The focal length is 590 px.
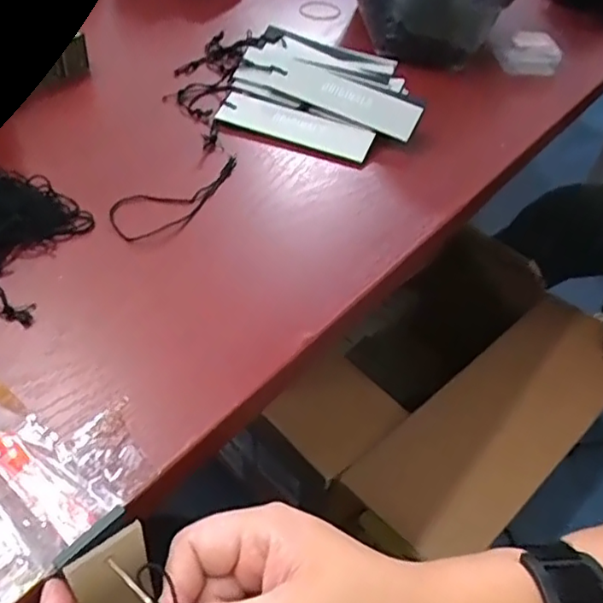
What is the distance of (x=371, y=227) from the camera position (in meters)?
0.509

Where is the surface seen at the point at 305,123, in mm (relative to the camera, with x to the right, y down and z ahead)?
(3, -145, 485)

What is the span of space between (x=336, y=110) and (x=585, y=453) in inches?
40.54

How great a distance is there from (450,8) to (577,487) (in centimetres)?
105.2

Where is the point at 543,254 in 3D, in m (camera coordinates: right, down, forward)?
(0.468, -0.092, 1.148)

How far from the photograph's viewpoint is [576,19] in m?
0.765

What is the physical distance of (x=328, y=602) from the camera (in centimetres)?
23.0

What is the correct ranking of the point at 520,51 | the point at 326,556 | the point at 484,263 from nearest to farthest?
the point at 326,556
the point at 520,51
the point at 484,263

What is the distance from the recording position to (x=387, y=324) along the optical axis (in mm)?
1249

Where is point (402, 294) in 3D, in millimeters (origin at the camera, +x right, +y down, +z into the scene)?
(199, -14, 1170)

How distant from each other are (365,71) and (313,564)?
415 millimetres

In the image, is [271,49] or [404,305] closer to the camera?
[271,49]

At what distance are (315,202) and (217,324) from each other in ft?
0.722

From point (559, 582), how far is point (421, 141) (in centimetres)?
34.0

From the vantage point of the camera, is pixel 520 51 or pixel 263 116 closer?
pixel 263 116

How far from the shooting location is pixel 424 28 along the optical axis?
665mm

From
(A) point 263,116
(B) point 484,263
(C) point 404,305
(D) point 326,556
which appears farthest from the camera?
(C) point 404,305

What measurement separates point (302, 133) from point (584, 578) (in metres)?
0.357

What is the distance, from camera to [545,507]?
131.3 centimetres

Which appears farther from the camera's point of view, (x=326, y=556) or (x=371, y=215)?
(x=371, y=215)

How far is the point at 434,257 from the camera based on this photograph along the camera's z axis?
1.052m

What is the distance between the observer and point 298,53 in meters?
0.531

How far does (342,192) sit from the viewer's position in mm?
488
